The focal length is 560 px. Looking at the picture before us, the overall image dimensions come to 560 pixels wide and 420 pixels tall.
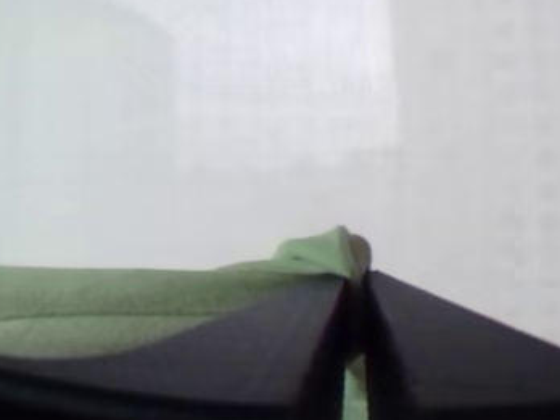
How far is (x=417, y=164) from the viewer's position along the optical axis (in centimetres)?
60.4

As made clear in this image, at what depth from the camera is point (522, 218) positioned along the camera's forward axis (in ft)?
1.89

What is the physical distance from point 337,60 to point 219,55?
0.15 metres

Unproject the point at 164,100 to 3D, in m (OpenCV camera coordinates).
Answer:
(-0.148, -0.136, 0.686)

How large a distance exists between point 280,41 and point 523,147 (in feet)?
1.01

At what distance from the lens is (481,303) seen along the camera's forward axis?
59.5 cm

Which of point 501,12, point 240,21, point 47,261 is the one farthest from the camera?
point 47,261

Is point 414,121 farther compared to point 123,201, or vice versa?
point 123,201

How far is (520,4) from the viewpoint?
0.56 m

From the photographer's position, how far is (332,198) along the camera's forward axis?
63.4cm

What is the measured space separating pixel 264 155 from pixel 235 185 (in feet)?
0.17

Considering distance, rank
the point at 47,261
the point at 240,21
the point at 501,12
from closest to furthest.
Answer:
the point at 501,12, the point at 240,21, the point at 47,261

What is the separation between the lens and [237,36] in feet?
2.14

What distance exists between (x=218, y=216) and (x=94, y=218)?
18.6cm

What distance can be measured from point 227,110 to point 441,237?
294 mm

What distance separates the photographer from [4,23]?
76.0cm

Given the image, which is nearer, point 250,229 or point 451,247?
point 451,247

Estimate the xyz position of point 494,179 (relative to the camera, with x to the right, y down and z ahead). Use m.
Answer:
(0.237, -0.031, 0.582)

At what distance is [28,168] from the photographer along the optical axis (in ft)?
2.48

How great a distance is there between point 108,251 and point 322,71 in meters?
0.37

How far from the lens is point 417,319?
0.235 ft

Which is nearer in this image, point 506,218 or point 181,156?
point 506,218

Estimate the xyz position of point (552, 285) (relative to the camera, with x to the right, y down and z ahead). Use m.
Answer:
(0.305, 0.093, 0.572)
